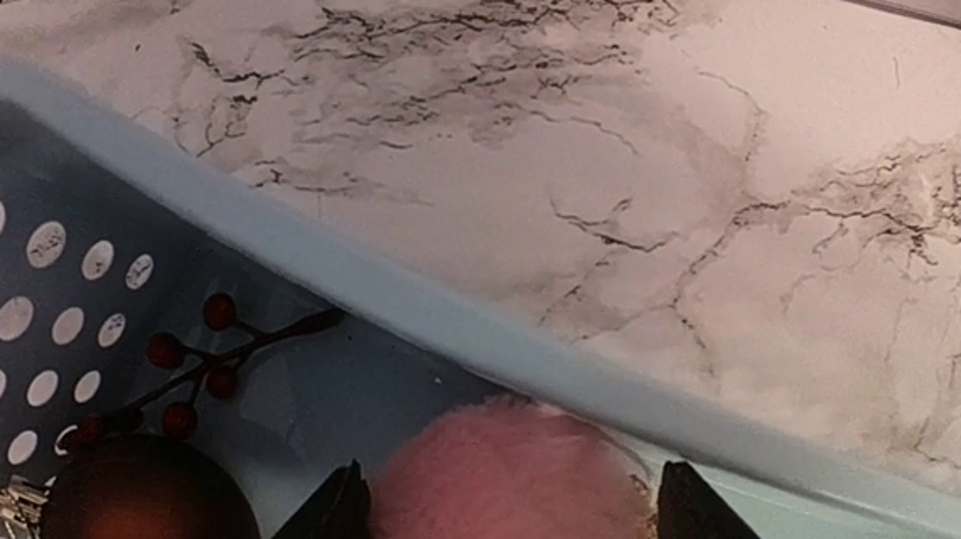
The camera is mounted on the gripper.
**Question:** If I drag the brown bauble at [144, 516] straight away from the pink pompom at [510, 499], which way does it move in the image, left or right?
**Answer:** left

**Question:** If this photo were rotated 180 degrees, would the brown bauble at [144, 516] end up right of centre?
**Answer:** yes

